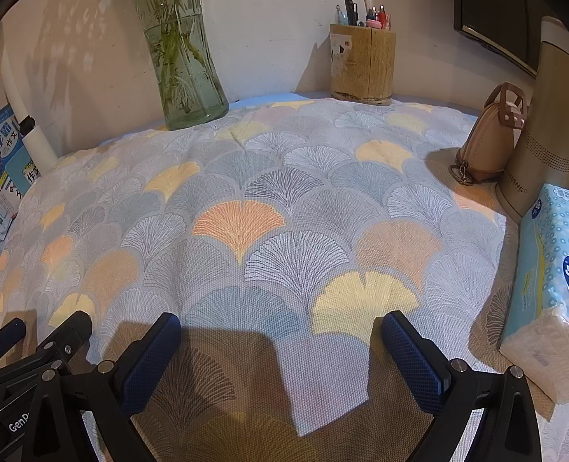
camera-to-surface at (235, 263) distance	136 mm
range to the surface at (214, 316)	115 mm
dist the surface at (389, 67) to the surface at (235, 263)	320 mm
